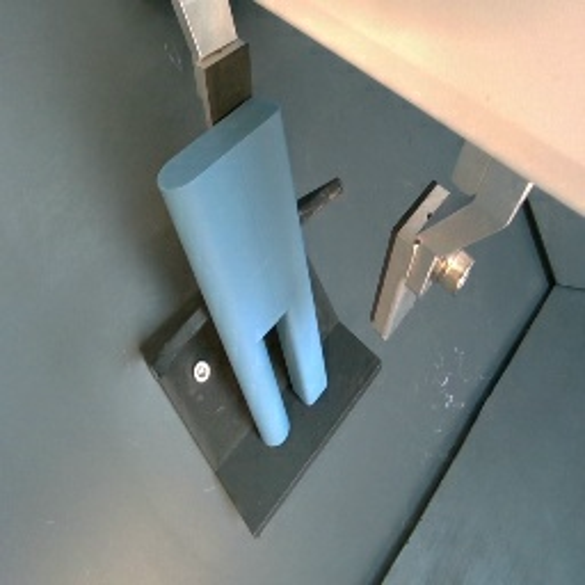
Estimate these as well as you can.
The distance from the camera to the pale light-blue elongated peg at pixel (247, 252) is fifteen centimetres.
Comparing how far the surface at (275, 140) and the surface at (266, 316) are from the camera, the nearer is the surface at (275, 140).
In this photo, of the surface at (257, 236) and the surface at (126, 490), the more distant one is the surface at (126, 490).
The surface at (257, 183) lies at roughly fourteen centimetres from the camera.
